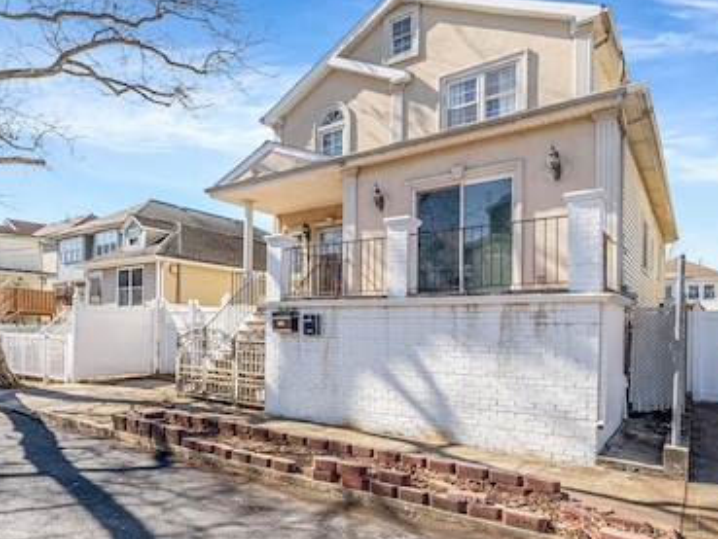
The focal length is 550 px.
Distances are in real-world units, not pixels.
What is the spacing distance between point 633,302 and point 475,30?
5678mm

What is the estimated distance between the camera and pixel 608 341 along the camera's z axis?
6950 mm

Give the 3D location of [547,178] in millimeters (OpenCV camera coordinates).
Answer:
(2786, -1322, 8719)

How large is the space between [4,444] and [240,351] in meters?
4.22

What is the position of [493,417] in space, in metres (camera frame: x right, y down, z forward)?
(1.66, 1.88, 6.91)

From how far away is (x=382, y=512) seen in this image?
469 cm

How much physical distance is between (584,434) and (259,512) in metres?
3.85

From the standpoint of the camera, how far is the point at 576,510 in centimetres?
445

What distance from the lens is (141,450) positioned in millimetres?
6671

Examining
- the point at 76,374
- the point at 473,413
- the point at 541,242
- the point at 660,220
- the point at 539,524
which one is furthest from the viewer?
the point at 660,220

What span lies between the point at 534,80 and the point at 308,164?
164 inches

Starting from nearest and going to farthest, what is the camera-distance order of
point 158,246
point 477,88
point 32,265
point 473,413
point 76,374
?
point 473,413 < point 477,88 < point 76,374 < point 158,246 < point 32,265

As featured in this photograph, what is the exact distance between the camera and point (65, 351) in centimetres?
1318

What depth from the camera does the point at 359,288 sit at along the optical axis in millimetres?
10213

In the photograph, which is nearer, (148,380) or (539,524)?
(539,524)

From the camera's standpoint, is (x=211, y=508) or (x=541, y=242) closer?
(x=211, y=508)

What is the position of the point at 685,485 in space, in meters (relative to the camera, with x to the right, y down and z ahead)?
(3.31, 2.23, 5.73)

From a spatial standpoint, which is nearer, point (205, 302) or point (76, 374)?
point (76, 374)

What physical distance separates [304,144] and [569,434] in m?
8.76

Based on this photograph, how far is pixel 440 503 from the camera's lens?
180 inches

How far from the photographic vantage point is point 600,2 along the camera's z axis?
384 inches

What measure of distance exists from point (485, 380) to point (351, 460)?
2131 mm

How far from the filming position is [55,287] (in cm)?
2796
